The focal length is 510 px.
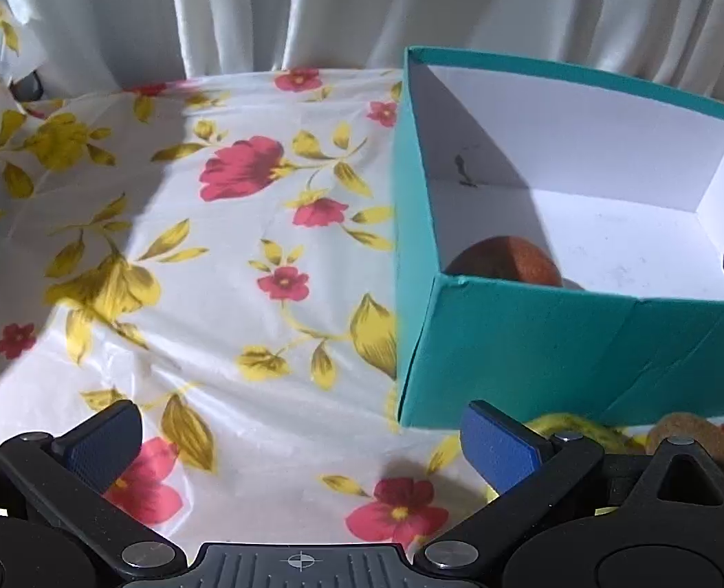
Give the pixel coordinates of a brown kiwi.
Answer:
(700, 439)

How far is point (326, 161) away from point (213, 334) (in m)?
0.181

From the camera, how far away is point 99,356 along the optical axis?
263 millimetres

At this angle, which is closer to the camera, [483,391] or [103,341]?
[483,391]

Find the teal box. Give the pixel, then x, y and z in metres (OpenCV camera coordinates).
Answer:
[573, 363], at (0.089, 0.029, 0.202)

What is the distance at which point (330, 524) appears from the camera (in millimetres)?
218

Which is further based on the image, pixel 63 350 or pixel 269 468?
pixel 63 350

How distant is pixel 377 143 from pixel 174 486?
1.002 feet

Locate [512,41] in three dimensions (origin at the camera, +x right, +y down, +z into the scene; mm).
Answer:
(174, -276, 505)

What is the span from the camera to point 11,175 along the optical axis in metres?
0.342

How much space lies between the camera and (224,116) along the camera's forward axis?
0.439 meters

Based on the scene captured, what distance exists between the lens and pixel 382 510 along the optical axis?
224 millimetres

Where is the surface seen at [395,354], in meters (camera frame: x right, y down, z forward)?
(0.018, 0.033, 0.283)

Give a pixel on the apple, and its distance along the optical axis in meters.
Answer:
(504, 259), 0.258 meters

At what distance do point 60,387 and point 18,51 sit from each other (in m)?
0.296

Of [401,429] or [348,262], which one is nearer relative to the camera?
[401,429]

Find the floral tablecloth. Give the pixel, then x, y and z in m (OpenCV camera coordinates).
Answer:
(229, 253), at (-0.086, -0.026, 0.326)

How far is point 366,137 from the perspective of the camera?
418 mm

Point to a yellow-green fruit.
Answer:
(573, 425)

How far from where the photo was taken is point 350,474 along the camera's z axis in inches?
9.24

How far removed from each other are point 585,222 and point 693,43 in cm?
39.8

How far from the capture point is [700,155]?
345 mm
